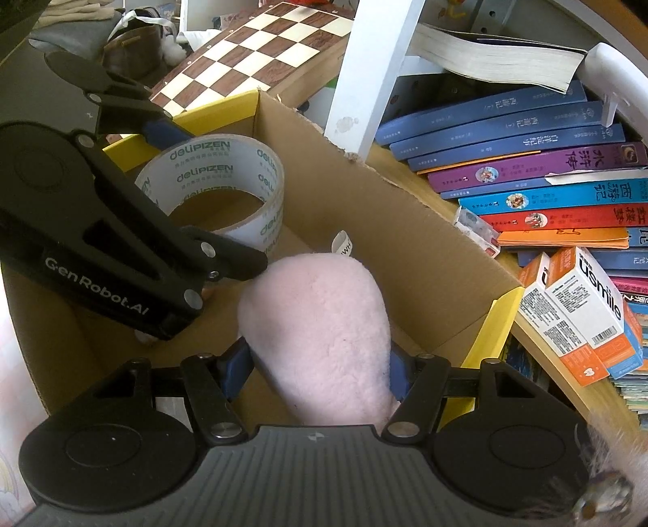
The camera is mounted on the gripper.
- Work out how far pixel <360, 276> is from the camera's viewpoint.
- About 13.0 cm.
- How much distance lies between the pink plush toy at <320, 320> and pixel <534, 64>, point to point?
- Roughly 22.0 cm.
